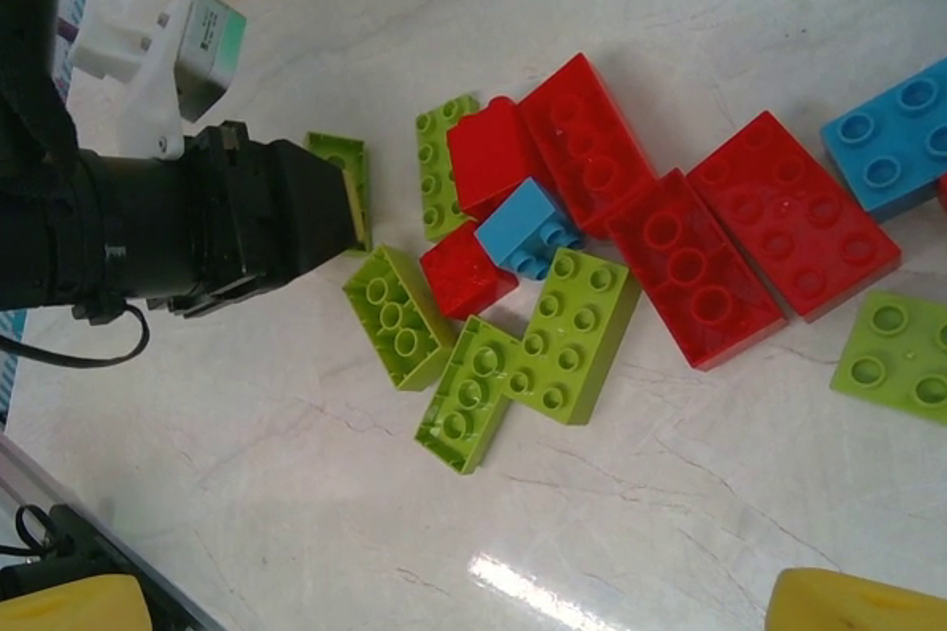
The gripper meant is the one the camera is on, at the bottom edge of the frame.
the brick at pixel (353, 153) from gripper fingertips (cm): 29
